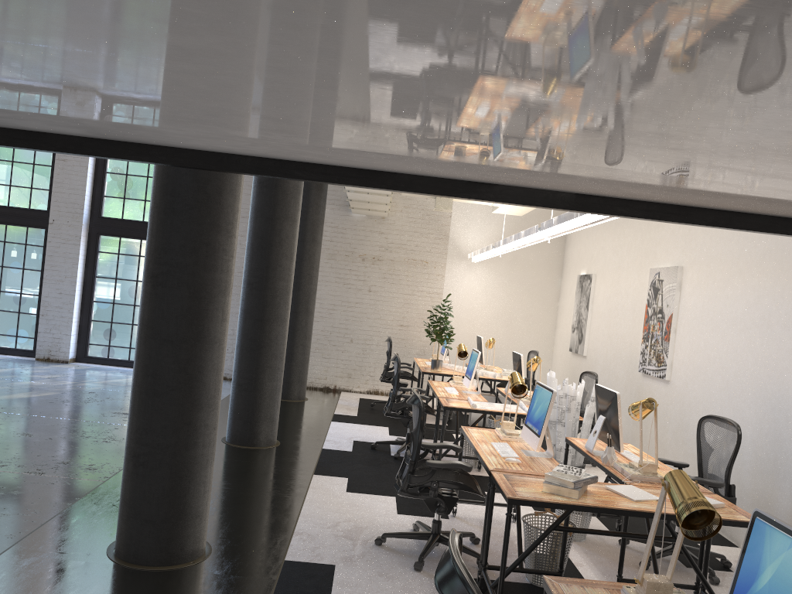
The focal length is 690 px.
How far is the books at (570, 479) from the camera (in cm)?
384.3
